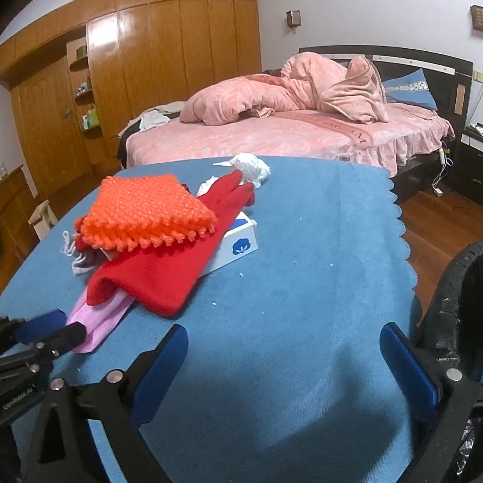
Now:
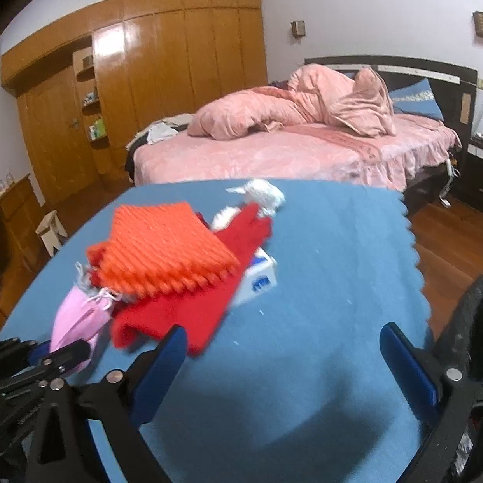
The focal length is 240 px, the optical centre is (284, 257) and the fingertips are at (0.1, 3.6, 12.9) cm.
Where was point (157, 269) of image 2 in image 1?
[136, 224]
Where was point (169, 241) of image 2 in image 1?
[151, 203]
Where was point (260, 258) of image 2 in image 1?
[241, 220]
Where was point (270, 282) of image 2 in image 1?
[250, 245]
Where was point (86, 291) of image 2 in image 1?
[71, 257]
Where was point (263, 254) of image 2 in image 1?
[243, 216]
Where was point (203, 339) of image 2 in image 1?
[180, 299]
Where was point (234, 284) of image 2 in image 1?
[214, 244]
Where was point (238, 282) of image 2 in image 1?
[218, 243]
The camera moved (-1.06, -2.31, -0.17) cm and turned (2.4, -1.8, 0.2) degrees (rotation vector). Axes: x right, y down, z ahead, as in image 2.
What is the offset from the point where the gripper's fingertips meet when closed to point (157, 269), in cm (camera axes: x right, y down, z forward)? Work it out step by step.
Match in image 1: (136, 224)
Lens distortion: too large to triangulate
Depth ≈ 15.0 cm
Right of the camera ≈ -8.8 cm
Down from the camera ≈ 0.9 cm
From the fingertips = (right, down, depth) - fingertips = (-8.8, 0.9, 15.0) - (0.1, 3.6, 12.9) = (-8.9, -2.7, 2.1) cm
Between the fingers? no
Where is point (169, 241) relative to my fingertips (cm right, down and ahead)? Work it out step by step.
Match in image 1: (151, 203)
Lens distortion: too large to triangulate
Depth ≈ 17.7 cm
Right of the camera ≈ -9.2 cm
Down from the camera ≈ -1.3 cm
From the fingertips = (right, down, depth) - fingertips = (-9.2, -1.3, 17.7) - (0.1, 3.6, 12.9) = (-9.3, -4.9, 4.8) cm
Between the fingers? no
